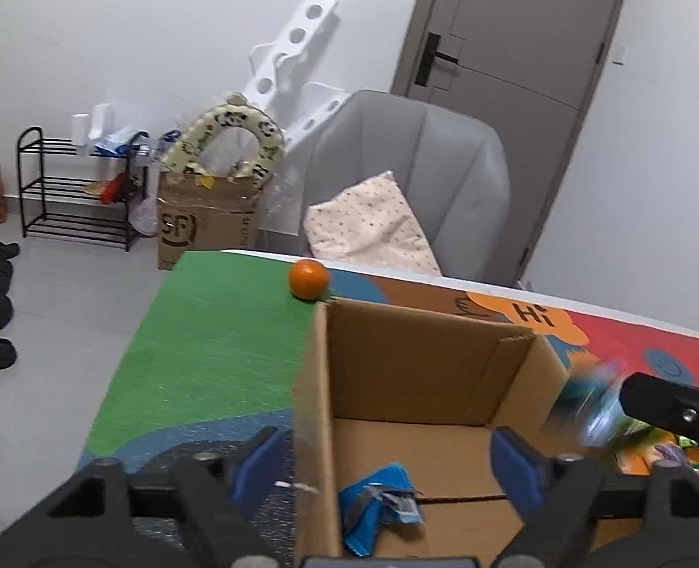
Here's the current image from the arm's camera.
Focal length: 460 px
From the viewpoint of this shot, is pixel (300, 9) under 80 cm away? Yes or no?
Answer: No
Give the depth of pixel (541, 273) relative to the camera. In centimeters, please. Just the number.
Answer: 200.5
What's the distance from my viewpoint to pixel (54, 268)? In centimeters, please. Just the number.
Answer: 164.1
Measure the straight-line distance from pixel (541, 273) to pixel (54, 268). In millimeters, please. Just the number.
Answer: 2184
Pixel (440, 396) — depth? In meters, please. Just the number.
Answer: 0.318
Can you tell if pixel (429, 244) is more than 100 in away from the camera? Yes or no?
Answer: No
